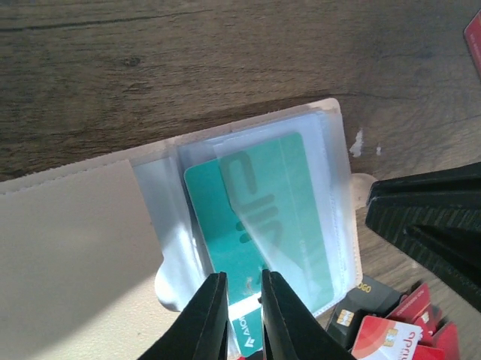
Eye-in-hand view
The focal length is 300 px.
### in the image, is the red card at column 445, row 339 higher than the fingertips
nope

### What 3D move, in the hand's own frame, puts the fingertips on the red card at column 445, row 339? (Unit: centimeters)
right: 14.8 / down: 12.4 / forward: 7.5

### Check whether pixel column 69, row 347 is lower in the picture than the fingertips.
yep

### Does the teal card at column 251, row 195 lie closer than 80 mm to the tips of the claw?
yep

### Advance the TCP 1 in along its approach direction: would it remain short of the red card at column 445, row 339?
yep

